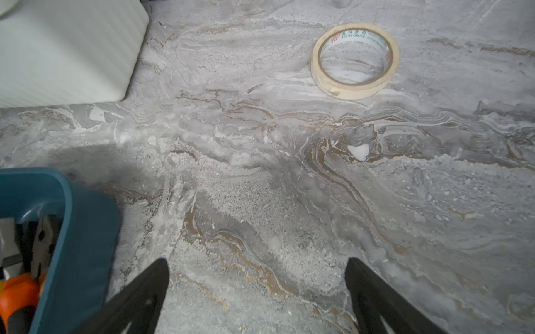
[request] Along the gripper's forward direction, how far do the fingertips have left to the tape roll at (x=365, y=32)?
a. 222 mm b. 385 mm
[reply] a
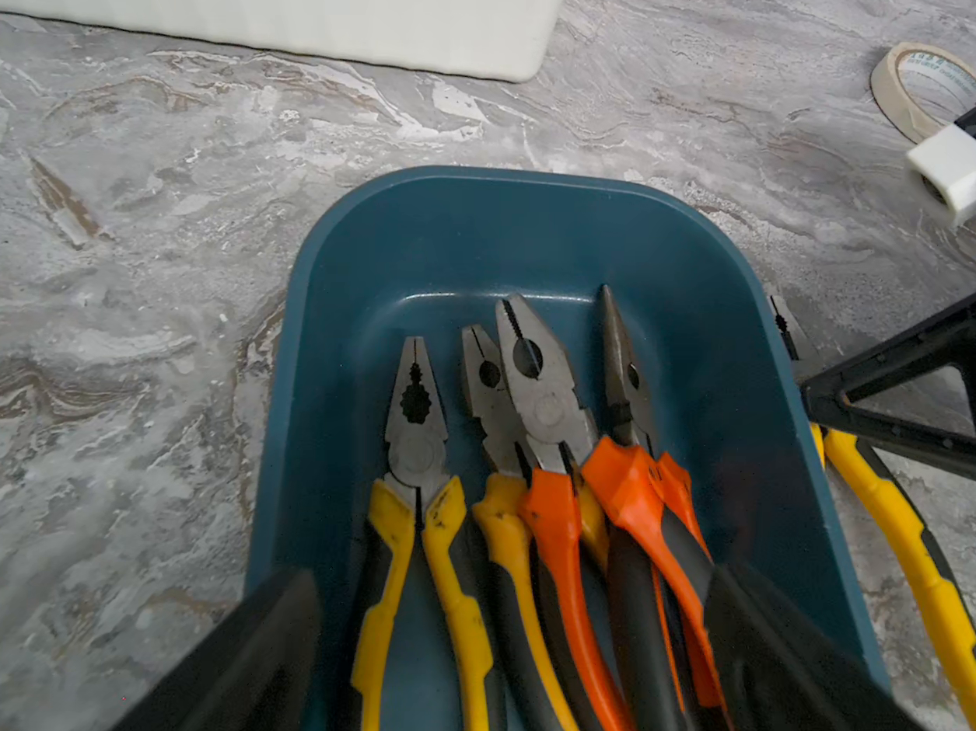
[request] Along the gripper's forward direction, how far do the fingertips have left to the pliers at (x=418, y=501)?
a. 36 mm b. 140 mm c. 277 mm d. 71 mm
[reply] d
